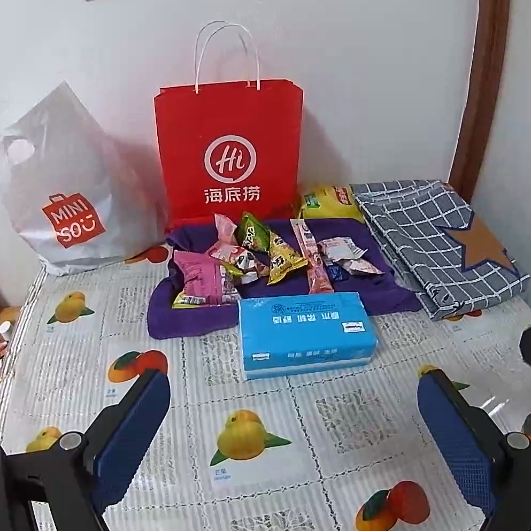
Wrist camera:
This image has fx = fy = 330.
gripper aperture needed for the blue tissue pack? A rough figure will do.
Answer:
9 cm
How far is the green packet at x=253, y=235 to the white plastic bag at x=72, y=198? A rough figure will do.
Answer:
30 cm
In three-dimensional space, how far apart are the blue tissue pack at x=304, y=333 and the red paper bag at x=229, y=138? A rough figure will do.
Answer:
32 cm
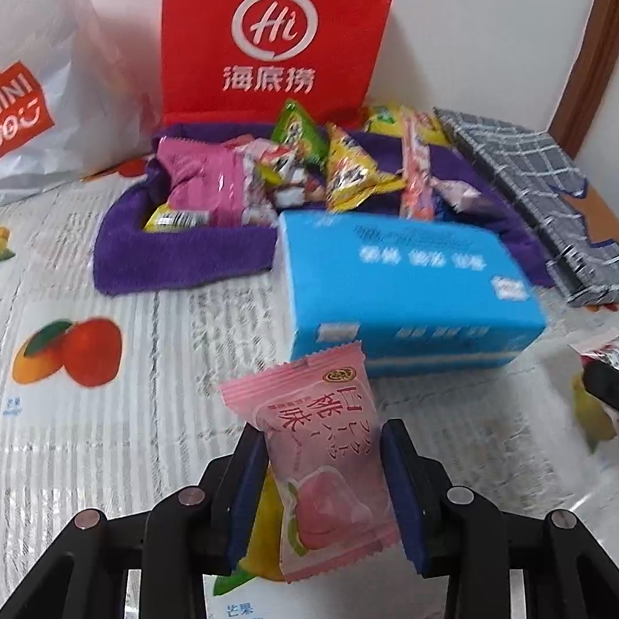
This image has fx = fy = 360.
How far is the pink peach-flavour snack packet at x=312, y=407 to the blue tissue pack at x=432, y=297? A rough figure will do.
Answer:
9 cm
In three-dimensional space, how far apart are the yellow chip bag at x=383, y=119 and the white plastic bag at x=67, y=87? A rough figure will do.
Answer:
36 cm
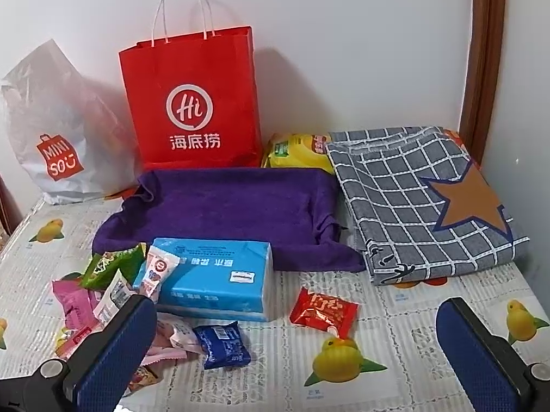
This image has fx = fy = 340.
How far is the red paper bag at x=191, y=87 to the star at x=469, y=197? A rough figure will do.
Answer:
49 cm
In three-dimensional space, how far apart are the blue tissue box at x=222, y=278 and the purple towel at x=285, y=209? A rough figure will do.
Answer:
21 cm
